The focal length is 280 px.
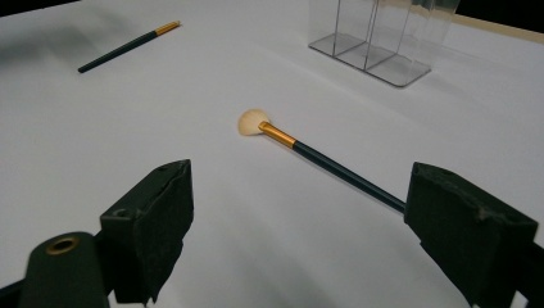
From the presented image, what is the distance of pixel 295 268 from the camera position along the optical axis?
0.15 meters

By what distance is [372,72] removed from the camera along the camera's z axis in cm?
27.5

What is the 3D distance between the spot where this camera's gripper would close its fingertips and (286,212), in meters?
0.07

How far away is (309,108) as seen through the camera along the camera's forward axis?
0.24 meters

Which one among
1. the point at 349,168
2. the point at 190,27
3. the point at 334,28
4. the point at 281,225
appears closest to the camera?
the point at 281,225

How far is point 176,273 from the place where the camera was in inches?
5.91

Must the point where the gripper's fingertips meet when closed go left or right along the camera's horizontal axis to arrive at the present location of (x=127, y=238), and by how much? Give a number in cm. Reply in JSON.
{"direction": "left", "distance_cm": 4.0}

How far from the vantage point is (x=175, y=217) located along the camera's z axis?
3.06 inches

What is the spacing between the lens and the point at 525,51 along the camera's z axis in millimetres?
298

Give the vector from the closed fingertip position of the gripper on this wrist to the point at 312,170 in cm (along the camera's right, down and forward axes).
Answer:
(2.0, 0.5, 8.3)

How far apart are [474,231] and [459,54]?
305mm

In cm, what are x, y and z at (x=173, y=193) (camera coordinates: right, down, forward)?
(-2.7, 1.1, 7.7)

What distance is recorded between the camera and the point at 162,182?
0.07m

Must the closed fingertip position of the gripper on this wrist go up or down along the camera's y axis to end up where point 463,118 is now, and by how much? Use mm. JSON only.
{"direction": "up", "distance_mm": 35}

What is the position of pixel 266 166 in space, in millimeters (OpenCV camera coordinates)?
(-4, 9, 201)

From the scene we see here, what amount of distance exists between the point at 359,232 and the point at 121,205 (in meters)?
0.13

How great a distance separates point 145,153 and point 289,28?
10.06 inches

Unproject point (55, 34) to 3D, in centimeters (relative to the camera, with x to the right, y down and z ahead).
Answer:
(-31.1, -17.3, 39.9)

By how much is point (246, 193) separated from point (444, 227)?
0.12 meters

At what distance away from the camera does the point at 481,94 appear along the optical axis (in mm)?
247

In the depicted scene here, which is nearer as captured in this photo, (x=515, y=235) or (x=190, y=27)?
(x=515, y=235)

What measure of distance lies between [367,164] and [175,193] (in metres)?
0.15

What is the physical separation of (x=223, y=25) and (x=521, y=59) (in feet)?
1.16

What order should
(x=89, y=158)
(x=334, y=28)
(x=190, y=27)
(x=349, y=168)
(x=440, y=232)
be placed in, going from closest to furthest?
(x=440, y=232) < (x=349, y=168) < (x=89, y=158) < (x=334, y=28) < (x=190, y=27)

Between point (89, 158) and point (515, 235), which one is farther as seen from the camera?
point (89, 158)

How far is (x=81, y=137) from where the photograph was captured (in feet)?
0.78

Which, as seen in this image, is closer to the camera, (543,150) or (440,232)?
(440,232)
